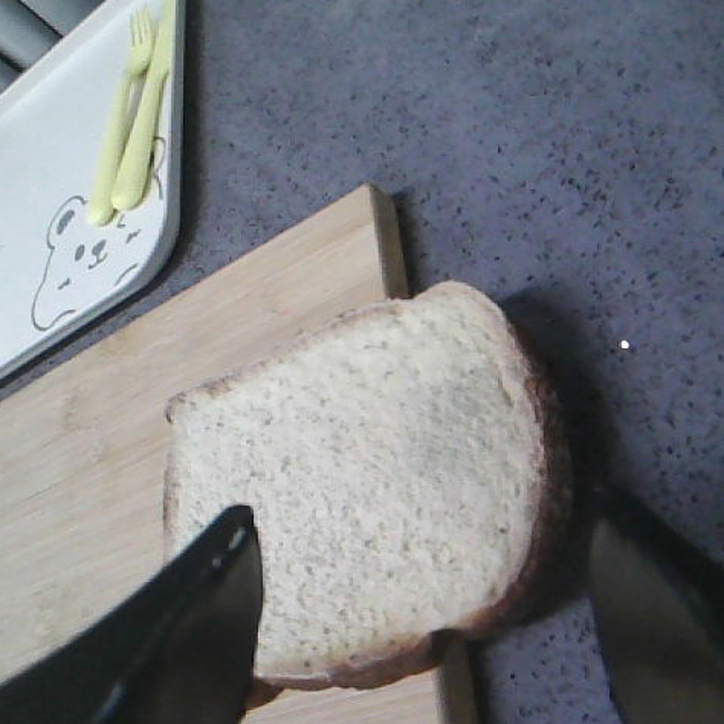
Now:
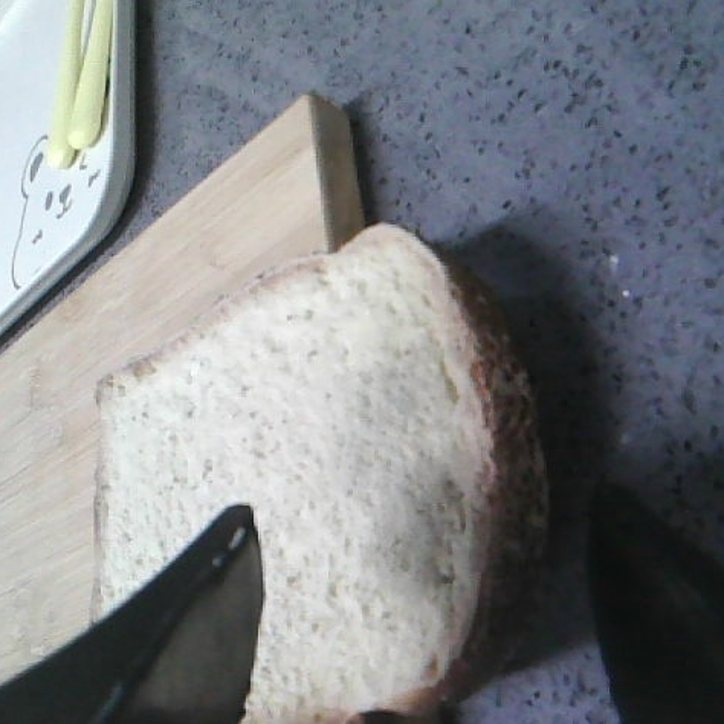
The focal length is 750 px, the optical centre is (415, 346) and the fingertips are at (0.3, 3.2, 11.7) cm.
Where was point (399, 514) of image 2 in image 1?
[464, 486]
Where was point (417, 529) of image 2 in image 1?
[479, 496]
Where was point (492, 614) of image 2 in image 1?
[540, 551]
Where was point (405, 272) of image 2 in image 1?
[470, 315]
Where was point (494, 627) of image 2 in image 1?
[541, 560]
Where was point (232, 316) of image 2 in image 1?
[312, 346]
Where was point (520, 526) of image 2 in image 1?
[558, 493]
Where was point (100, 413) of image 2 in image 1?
[168, 426]
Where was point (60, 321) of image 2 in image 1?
[102, 355]
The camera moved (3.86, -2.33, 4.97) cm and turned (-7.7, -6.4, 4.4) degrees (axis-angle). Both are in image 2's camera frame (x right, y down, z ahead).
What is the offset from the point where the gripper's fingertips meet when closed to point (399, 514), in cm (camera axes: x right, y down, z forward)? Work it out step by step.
Match in image 1: (464, 486)
Lens distortion: small
With the camera's turn undone = (464, 486) rotated by (7.7, 6.4, -4.4) degrees = (555, 378)
Shift in x = 555 − 399 = 156 px
Pixels from centre = 555 − 415 = 140 px
Depth = (focal length × move right − pixels from centre × move ahead) / shift = (750 × 3.86 − 140 × 4.97) / 156 = (2895 − 695.8) / 156 = 2199.2 / 156 = 14.1 cm
Right of the camera = (x − centre x) × depth / focal length = (399 − 415) × 14.1 / 750 = -0.3 cm
Down from the camera = (y − centre y) × depth / focal length = (514 − 346) × 14.1 / 750 = 3.2 cm
From the fingertips = (right, down, depth) − fingertips = (-0.3, 3.2, 14.1) − (0.3, 3.2, 11.7) = (-0.6, 0.0, 2.4) cm
Would closing now pinch that exact spot? no
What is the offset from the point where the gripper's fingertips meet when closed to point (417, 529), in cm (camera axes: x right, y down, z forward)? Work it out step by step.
Match in image 1: (479, 496)
Lens distortion: small
With the camera's turn undone = (479, 496) rotated by (7.7, 6.4, -4.4) degrees = (570, 386)
Shift in x = 570 − 417 = 153 px
Pixels from centre = 570 − 415 = 155 px
Depth = (focal length × move right − pixels from centre × move ahead) / shift = (750 × 3.86 − 155 × 4.97) / 153 = (2895 − 770.35) / 153 = 2124.65 / 153 = 13.9 cm
Right of the camera = (x − centre x) × depth / focal length = (417 − 415) × 13.9 / 750 = 0.0 cm
Down from the camera = (y − centre y) × depth / focal length = (529 − 346) × 13.9 / 750 = 3.4 cm
From the fingertips = (right, down, depth) − fingertips = (0.0, 3.4, 13.9) − (0.3, 3.2, 11.7) = (-0.3, 0.2, 2.2) cm
Would closing now pinch that exact spot? no
